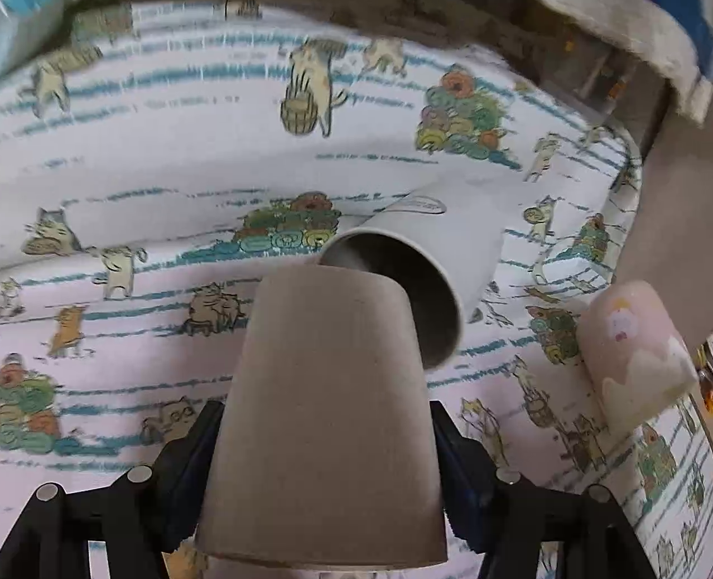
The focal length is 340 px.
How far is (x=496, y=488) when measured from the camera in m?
0.069

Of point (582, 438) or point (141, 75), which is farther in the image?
point (582, 438)

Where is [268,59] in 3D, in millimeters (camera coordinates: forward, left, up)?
(134, 39, 112)

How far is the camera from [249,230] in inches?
8.12

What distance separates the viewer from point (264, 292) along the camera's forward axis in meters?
0.123

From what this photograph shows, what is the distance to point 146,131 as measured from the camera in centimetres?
12.7

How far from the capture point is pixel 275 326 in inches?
4.19

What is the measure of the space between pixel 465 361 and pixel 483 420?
0.040 m

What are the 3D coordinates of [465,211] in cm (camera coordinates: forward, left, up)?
(17.8, -6.0, 4.3)

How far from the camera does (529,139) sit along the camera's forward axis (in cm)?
22.1

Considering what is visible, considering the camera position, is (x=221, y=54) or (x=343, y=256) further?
(x=343, y=256)

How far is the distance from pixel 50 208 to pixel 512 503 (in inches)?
8.93

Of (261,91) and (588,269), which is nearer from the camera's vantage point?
(261,91)

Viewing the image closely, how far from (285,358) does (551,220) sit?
0.316 m

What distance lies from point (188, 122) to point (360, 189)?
0.106m

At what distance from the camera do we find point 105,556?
0.083 metres

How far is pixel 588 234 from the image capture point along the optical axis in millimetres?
373

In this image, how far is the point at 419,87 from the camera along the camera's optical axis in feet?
0.555

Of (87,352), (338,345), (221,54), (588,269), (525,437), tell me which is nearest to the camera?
(338,345)

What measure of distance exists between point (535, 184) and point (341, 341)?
0.837ft

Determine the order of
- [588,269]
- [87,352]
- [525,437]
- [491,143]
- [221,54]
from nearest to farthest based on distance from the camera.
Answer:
[221,54]
[87,352]
[525,437]
[491,143]
[588,269]

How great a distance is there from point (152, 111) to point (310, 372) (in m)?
0.137

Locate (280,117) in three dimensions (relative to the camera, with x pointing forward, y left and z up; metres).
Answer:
(0.152, 0.035, 0.086)
